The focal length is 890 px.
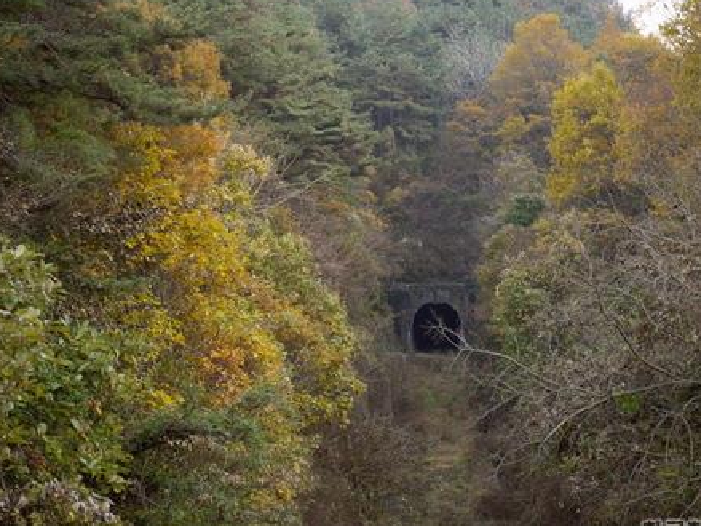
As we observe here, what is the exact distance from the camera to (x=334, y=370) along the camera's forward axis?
58.7 ft

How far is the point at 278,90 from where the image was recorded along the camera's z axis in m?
28.1

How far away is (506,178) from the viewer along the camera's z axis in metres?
33.9

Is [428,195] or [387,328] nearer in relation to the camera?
[387,328]

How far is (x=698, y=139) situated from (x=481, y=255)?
20773mm

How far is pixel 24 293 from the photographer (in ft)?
20.1

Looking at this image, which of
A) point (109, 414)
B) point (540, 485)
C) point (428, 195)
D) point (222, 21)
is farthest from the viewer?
point (428, 195)

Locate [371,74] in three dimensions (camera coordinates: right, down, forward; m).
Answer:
(1.04, -9.34, 44.25)

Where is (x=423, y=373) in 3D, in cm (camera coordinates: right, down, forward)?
(303, 453, 3655)

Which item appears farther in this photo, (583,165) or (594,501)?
(583,165)

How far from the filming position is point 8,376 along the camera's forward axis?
528 cm

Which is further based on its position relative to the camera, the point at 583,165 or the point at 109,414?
the point at 583,165

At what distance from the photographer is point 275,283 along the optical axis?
17.8 m

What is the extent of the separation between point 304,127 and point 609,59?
1272 centimetres

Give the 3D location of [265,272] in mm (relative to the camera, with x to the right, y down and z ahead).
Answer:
(-1634, 186, 17437)

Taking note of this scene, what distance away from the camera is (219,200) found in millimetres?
16020

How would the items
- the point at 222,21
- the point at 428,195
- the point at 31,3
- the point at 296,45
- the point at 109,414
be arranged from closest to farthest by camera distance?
1. the point at 109,414
2. the point at 31,3
3. the point at 222,21
4. the point at 296,45
5. the point at 428,195

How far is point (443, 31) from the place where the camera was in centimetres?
5611

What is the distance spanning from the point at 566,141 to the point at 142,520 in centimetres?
2175

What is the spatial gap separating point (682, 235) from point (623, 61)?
2168 cm

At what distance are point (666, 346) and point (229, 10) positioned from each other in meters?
19.2

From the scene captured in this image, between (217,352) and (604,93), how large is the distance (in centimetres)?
1895

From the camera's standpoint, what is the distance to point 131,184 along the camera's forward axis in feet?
43.0
